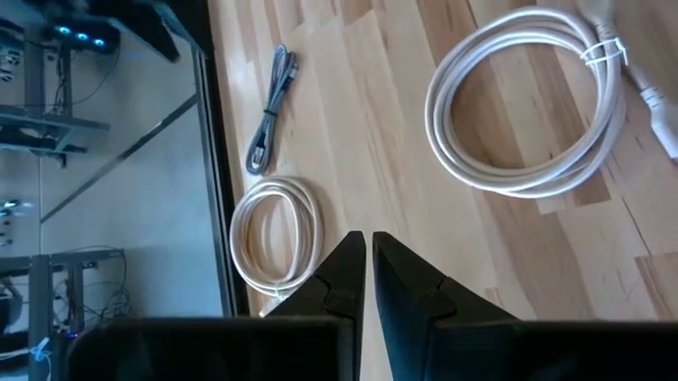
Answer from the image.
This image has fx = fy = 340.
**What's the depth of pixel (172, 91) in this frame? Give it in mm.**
2438

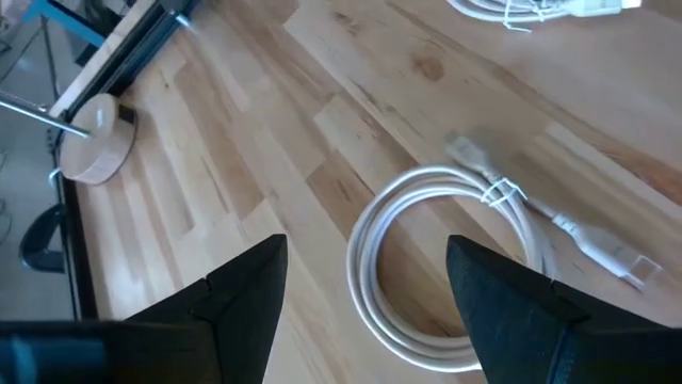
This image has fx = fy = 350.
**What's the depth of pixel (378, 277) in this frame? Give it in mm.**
272

